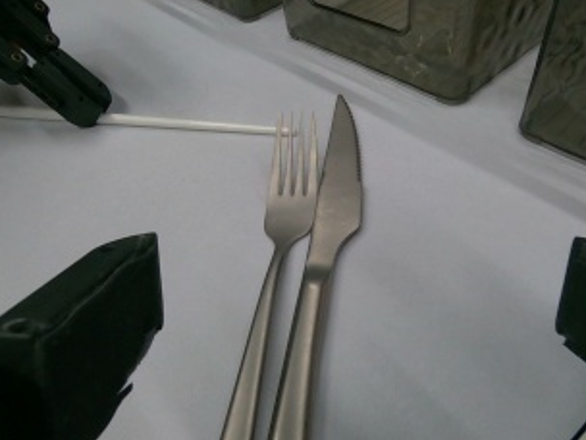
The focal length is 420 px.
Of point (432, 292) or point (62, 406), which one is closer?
point (62, 406)

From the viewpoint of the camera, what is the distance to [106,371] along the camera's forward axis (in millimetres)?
68

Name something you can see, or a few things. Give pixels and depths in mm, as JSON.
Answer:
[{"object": "fork", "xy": [288, 203], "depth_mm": 196}, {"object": "stick", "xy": [197, 126], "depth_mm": 249}]

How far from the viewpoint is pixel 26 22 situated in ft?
0.787

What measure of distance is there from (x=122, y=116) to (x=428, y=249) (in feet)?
0.670

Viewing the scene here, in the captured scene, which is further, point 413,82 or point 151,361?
point 413,82

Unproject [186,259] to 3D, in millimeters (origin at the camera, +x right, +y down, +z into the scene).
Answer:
(-47, 17, 187)

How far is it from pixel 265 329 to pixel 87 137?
181 mm

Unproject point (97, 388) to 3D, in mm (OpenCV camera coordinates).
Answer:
(-30, 26, 66)

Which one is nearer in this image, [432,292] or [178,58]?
[432,292]

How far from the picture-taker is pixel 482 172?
0.187 meters

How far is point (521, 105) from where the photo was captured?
0.692 ft

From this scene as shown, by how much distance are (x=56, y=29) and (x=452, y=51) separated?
355mm

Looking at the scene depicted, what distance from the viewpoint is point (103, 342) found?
0.067 m

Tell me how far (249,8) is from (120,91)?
11.8 centimetres

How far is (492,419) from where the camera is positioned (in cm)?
12.4

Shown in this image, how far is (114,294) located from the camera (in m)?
0.069

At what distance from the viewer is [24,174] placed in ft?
0.823
